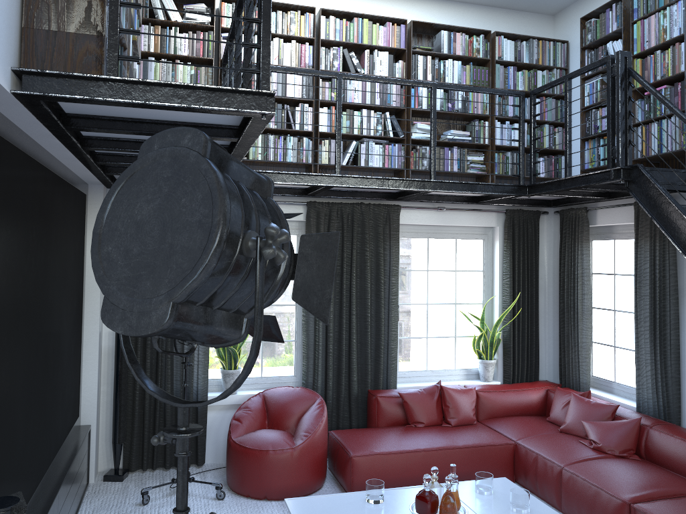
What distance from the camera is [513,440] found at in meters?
5.02

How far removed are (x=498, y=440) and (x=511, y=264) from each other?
6.09 ft

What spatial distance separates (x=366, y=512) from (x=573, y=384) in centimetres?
299

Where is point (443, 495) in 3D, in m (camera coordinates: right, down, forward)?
(0.63, 1.63, 3.69)

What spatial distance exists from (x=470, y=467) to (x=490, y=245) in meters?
2.38

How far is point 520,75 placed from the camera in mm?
6025

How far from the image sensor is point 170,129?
109cm

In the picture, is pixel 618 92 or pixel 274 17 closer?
pixel 618 92

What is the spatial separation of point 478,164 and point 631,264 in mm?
1679

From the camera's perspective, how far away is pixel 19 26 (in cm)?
220

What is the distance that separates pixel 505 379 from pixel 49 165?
4.70 meters

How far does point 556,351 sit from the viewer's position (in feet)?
20.6

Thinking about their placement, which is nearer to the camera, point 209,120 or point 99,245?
point 99,245

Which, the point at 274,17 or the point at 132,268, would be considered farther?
the point at 274,17

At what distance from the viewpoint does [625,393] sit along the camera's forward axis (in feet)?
18.0

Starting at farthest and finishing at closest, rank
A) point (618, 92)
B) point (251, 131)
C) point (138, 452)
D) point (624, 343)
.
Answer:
1. point (624, 343)
2. point (138, 452)
3. point (618, 92)
4. point (251, 131)

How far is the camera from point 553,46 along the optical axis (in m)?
6.14

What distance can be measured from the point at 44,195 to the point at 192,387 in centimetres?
248

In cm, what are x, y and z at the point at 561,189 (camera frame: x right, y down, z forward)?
(174, -35, 474)

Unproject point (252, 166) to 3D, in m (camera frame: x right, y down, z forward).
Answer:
(-0.84, -0.62, 5.50)

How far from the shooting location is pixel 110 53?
2220 mm

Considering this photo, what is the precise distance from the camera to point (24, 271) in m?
2.86

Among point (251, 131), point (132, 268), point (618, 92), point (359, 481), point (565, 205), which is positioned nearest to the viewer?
point (132, 268)
